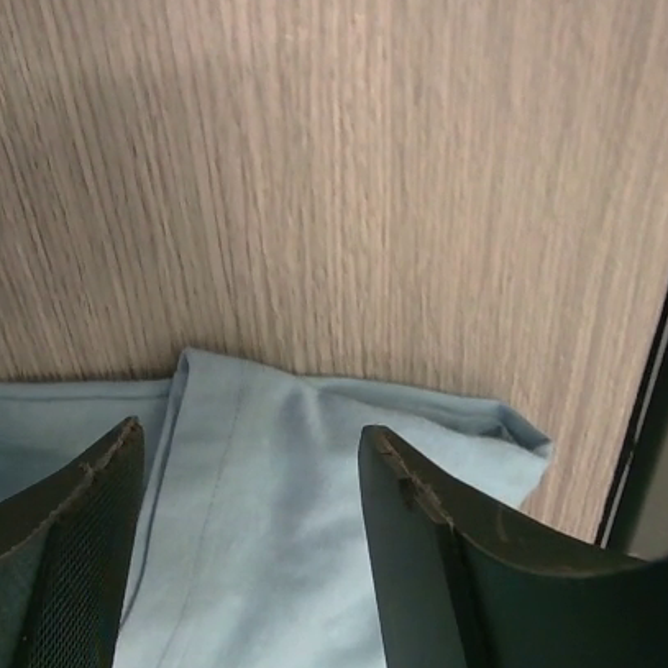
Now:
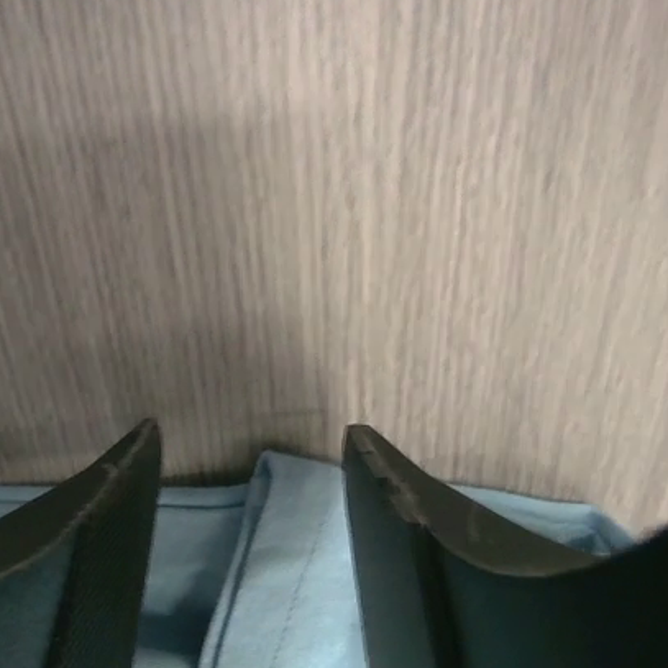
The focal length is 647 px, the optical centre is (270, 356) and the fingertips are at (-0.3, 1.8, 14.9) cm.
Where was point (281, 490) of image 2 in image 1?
[199, 379]
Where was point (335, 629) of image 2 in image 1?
[260, 510]
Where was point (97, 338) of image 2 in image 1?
[24, 246]
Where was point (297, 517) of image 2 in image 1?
[215, 404]
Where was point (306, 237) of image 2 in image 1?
[200, 150]
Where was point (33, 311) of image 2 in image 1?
out of view
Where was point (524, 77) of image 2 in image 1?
out of view
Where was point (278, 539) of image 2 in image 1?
[198, 423]
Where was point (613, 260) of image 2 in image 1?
[489, 166]
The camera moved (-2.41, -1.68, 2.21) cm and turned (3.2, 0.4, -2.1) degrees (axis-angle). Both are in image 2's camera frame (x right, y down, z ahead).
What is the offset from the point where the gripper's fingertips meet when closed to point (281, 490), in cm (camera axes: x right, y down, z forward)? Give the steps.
Match in image 1: (199, 379)
Lens distortion: small
Without the rotation = (199, 379) rotated by (-3.2, -0.4, 2.1) degrees = (193, 413)
Disparity in x = 193 − 281 = -88 px
Pixels from centre = 193 − 270 = -77 px
Depth = (focal length × move right − pixels from centre × move ahead) ÷ disparity = (647 × (-2.41) − (-77) × 2.21) ÷ (-88) = (-1559.27 − (-170.17)) ÷ (-88) = -1389.1 ÷ (-88) = 15.8 cm
Right of the camera = (x − centre x) × depth ÷ focal length = (281 − 270) × 15.8 ÷ 647 = 0.3 cm
Down from the camera = (y − centre y) × depth ÷ focal length = (490 − 356) × 15.8 ÷ 647 = 3.3 cm
Offset = (right, down, depth) − fingertips = (0.3, 3.3, 15.8) − (-0.3, 1.8, 14.9) = (0.6, 1.5, 0.9) cm
Between the fingers? maybe
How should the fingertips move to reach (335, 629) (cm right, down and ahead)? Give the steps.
Match in image 1: (260, 510)
Lens distortion: small
Without the rotation = (260, 510) rotated by (-3.2, -0.4, 2.1) degrees = (249, 548)
Disparity in x = 249 − 335 = -86 px
Pixels from centre = 249 − 270 = -21 px
Depth = (focal length × move right − pixels from centre × move ahead) ÷ disparity = (647 × (-2.41) − (-21) × 2.21) ÷ (-86) = (-1559.27 − (-46.41)) ÷ (-86) = -1512.86 ÷ (-86) = 17.6 cm
Right of the camera = (x − centre x) × depth ÷ focal length = (335 − 270) × 17.6 ÷ 647 = 1.8 cm
Down from the camera = (y − centre y) × depth ÷ focal length = (629 − 356) × 17.6 ÷ 647 = 7.4 cm
Offset = (right, down, depth) − fingertips = (1.8, 7.4, 17.6) − (-0.3, 1.8, 14.9) = (2.1, 5.6, 2.7) cm
Between the fingers? no
